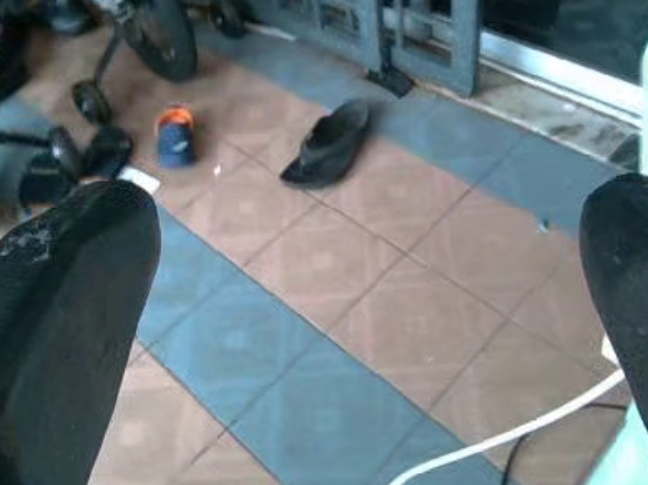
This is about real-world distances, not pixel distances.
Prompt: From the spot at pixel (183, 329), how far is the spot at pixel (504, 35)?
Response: around 79.8 cm

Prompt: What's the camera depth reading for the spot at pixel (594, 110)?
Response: around 118.8 cm

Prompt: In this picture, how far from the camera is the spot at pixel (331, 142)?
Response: around 120.8 cm

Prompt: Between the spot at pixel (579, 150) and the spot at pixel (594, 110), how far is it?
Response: around 10.3 cm

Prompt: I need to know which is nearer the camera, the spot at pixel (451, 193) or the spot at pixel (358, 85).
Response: the spot at pixel (451, 193)

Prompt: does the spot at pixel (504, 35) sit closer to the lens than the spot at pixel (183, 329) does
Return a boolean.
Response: false

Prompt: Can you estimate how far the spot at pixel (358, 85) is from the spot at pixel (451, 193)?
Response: around 34.7 cm

